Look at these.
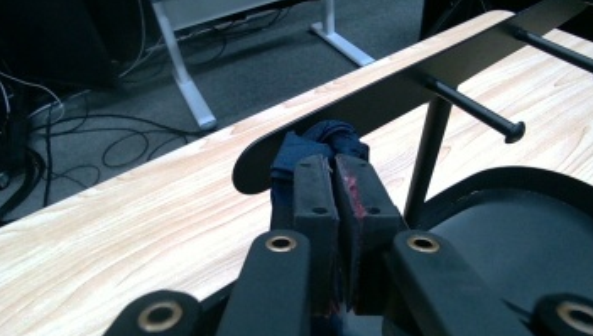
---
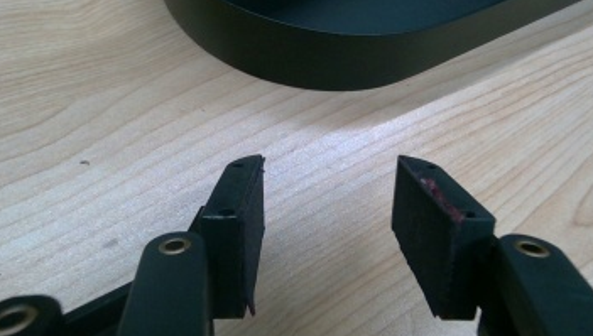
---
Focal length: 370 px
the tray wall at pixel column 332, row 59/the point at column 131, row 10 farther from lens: The point at column 131, row 10
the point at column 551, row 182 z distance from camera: 0.14 metres
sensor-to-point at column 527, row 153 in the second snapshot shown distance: 0.15 metres
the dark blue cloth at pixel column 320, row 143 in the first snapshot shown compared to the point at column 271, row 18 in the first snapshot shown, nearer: The dark blue cloth at pixel column 320, row 143 in the first snapshot shown
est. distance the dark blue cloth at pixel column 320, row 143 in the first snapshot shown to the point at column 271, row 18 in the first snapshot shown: 2.09 metres
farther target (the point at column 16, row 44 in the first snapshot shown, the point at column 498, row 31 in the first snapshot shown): The point at column 16, row 44 in the first snapshot shown
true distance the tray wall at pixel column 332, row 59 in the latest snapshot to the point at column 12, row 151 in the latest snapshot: 0.11 metres
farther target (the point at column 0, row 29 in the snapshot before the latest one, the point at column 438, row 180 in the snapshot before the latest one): The point at column 0, row 29 in the snapshot before the latest one
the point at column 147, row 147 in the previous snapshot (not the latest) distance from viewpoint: 1.39 metres
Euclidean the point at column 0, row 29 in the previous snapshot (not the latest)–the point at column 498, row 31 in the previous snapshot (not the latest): 1.85 metres
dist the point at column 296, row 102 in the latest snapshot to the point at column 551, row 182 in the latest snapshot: 0.10 metres
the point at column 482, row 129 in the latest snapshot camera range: 0.15 metres
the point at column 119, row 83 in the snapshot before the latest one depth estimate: 1.46 metres
